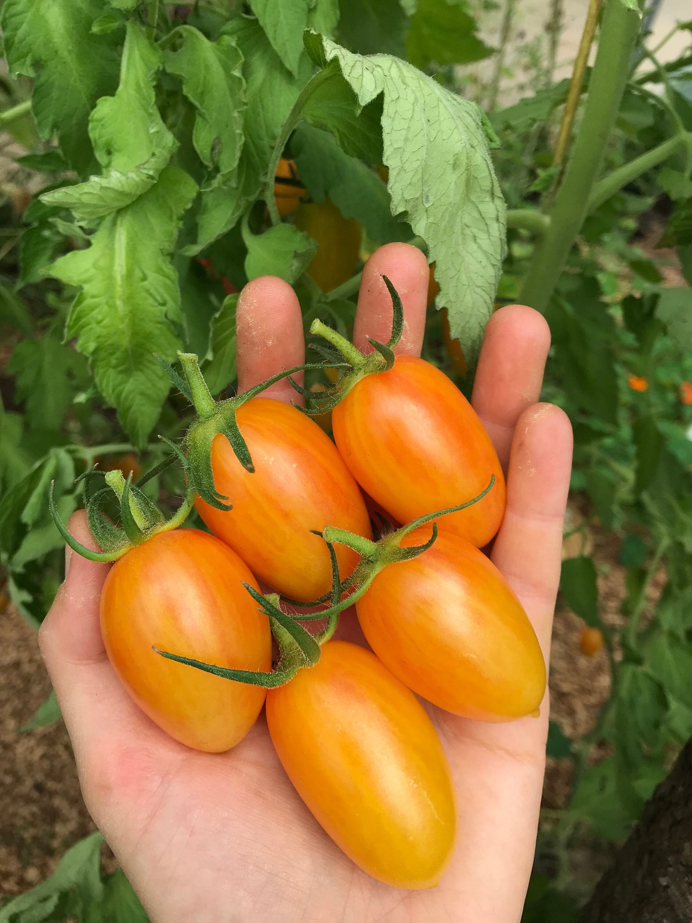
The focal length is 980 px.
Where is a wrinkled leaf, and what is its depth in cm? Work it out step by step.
Pixel: (131, 300)
Opposite edges: (134, 441), (167, 167)
Size in the image = sqrt((167 - 134)^2 + (441 - 167)^2) = 276 px
Physical size: about 5.8 cm
Depth = focal length * physical size / size in the image = 980 * 5.8 / 276 = 20.6 cm
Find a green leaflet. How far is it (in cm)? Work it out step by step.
Pixel: (438, 183)
Opposite edges: (386, 55), (480, 343)
Size in the image = sqrt((480 - 386)^2 + (343 - 55)^2) = 303 px
Physical size: about 6.2 cm
Depth = focal length * physical size / size in the image = 980 * 6.2 / 303 = 20.1 cm
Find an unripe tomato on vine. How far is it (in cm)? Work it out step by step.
Pixel: (330, 243)
Opposite edges: (320, 202), (339, 284)
Size in the image = sqrt((339 - 320)^2 + (284 - 202)^2) = 84 px
Physical size: about 2.4 cm
Depth = focal length * physical size / size in the image = 980 * 2.4 / 84 = 28.0 cm
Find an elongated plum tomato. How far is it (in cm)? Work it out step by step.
Pixel: (366, 764)
Opposite edges: (313, 666), (433, 886)
Size in the image = sqrt((433 - 313)^2 + (886 - 666)^2) = 251 px
Physical size: about 5.0 cm
Depth = focal length * physical size / size in the image = 980 * 5.0 / 251 = 19.5 cm
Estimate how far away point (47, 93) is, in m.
0.206
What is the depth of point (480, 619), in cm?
19.9
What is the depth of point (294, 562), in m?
0.207
